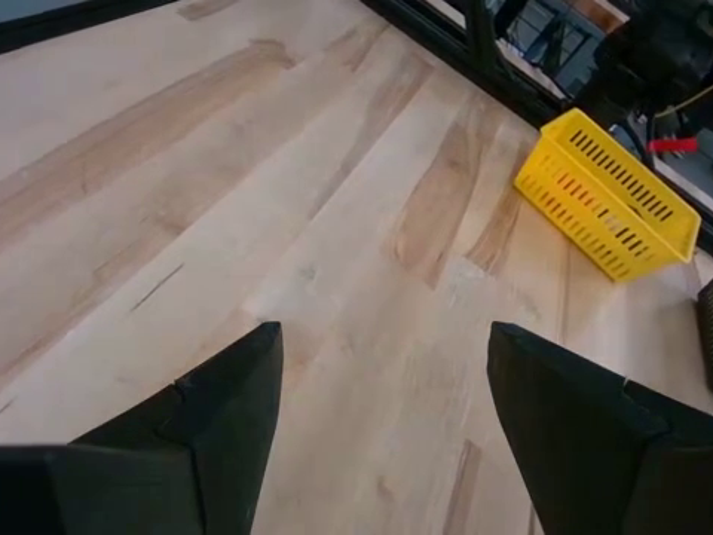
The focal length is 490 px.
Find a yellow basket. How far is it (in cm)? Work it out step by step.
Pixel: (584, 180)
Edges: (539, 141), (672, 262)
Size in the image = √((672 − 539)² + (262 − 141)²) = 180 px
Actual size ≈ 13.8 cm
Distance = focal length × actual size / size in the image = 490 × 13.8 / 180 = 37.6 cm
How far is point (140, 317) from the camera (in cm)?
20.4
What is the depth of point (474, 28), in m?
0.503
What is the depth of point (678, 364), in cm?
37.6
